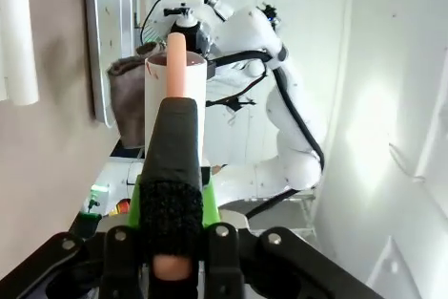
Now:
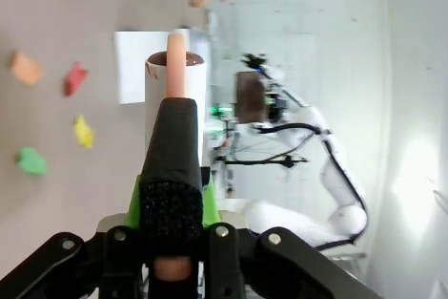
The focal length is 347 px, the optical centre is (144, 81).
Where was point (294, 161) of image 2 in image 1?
[241, 103]
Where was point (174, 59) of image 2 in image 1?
moved
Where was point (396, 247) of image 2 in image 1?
[347, 196]
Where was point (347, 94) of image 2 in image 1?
[302, 32]
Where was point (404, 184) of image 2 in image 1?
[358, 133]
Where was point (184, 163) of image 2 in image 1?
on the gripper
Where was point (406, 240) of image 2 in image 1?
[358, 191]
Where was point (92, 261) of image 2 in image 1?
on the gripper
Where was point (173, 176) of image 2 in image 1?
on the gripper
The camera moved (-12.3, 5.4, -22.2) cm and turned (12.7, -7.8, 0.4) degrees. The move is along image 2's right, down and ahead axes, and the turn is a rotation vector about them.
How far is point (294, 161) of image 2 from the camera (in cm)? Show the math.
Same point in image 1: (241, 103)
Lens distortion: too large to triangulate
Depth ≈ 242.9 cm
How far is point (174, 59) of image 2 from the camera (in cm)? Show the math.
Same point in image 1: it moved, so can't triangulate
Depth ≈ 18.5 cm
